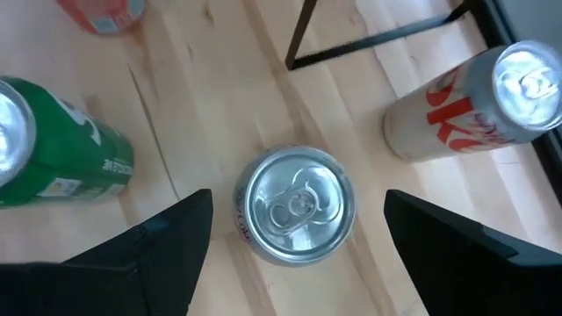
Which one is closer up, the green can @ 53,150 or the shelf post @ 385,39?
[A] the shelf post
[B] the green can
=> B
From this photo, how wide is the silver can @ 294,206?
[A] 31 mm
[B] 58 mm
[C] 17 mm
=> B
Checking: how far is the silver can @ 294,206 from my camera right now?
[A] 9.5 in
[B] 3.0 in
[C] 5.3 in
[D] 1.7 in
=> C
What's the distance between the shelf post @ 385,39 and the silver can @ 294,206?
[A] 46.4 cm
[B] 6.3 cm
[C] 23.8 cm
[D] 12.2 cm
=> C
